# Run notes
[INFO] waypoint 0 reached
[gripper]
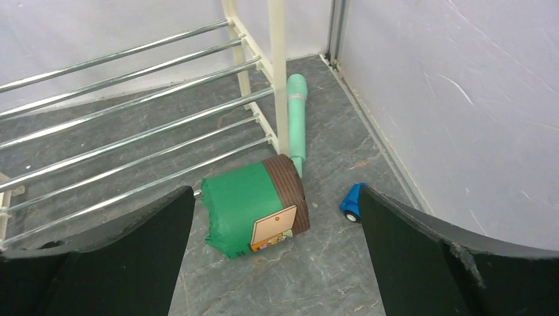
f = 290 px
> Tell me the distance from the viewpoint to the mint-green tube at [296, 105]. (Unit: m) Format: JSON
{"answer_m": 0.538}
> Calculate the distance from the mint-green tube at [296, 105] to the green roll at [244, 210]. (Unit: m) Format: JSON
{"answer_m": 0.261}
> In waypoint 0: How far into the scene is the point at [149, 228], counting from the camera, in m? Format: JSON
{"answer_m": 0.098}
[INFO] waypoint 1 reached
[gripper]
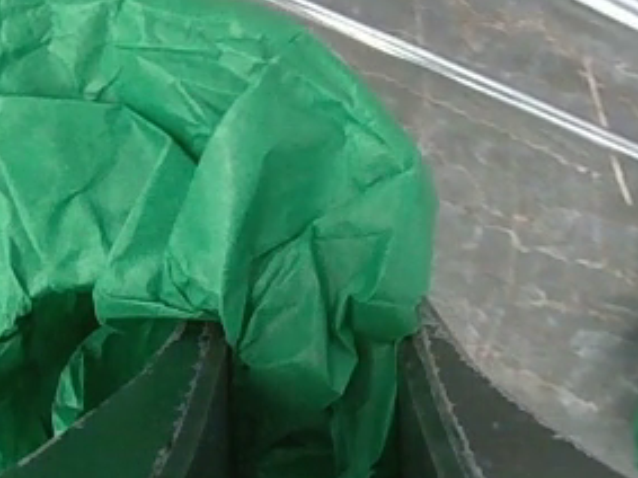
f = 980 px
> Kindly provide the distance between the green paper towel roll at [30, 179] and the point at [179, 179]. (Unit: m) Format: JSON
{"answer_m": 0.019}
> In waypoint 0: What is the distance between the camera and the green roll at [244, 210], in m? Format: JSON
{"answer_m": 0.351}
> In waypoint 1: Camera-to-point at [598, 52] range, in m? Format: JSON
{"answer_m": 0.445}
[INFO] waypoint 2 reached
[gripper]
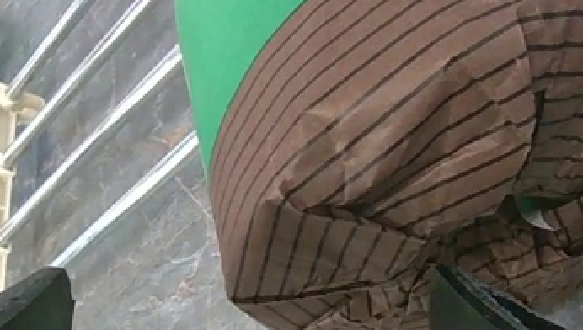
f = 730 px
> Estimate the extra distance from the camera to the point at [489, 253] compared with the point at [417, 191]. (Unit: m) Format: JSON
{"answer_m": 0.029}
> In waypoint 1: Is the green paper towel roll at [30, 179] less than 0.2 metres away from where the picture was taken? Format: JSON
{"answer": true}
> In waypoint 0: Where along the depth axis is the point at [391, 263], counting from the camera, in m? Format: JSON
{"answer_m": 0.107}
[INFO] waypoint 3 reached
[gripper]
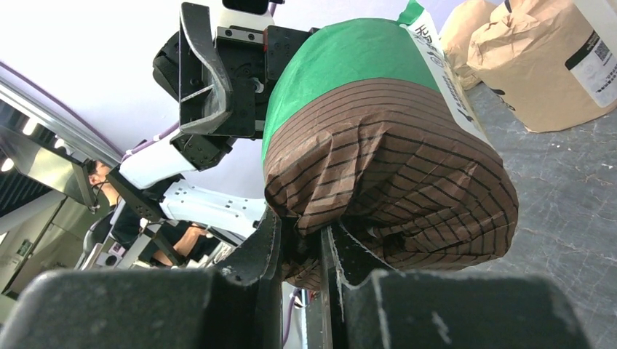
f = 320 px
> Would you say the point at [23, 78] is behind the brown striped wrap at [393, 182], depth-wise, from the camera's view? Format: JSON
{"answer": true}
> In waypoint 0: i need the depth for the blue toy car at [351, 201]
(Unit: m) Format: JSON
{"answer_m": 0.426}
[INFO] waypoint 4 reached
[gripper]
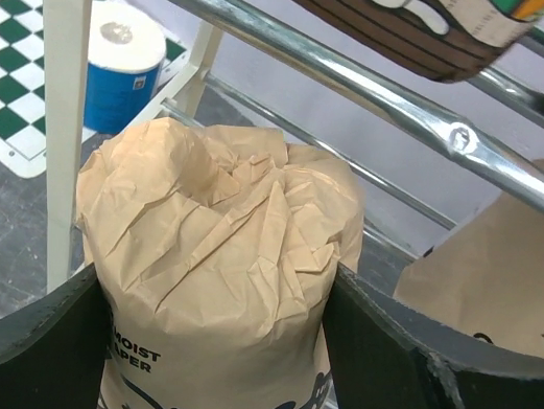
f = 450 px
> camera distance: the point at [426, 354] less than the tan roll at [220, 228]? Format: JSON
{"answer": true}
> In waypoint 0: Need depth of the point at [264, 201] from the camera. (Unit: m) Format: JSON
{"answer_m": 0.354}
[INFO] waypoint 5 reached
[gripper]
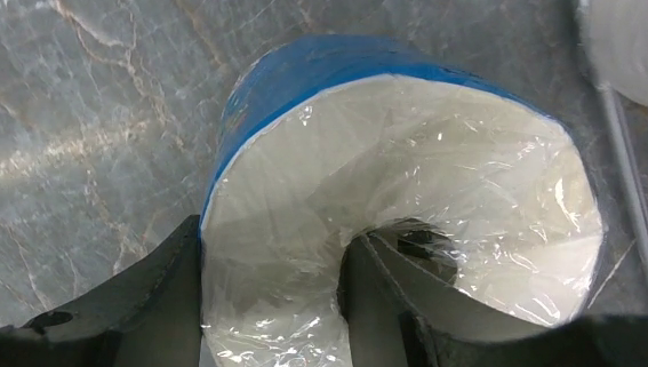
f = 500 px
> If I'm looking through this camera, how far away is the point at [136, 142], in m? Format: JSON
{"answer_m": 0.242}
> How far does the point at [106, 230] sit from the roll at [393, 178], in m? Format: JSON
{"answer_m": 0.189}
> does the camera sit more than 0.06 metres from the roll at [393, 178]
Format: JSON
{"answer": true}
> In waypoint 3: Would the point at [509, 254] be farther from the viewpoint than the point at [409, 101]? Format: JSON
{"answer": true}
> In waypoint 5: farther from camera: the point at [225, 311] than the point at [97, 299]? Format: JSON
{"answer": true}
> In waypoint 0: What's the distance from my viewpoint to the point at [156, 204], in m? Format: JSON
{"answer_m": 0.112}
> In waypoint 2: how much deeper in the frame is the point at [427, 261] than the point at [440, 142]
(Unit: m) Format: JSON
{"answer_m": 0.028}
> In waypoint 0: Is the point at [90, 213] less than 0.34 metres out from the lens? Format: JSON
{"answer": false}
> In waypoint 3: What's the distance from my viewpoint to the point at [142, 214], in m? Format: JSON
{"answer_m": 0.565}
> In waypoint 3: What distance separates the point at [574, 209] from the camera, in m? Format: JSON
{"answer_m": 0.275}
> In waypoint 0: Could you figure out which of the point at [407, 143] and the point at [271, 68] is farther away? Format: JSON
{"answer": "point at [407, 143]"}
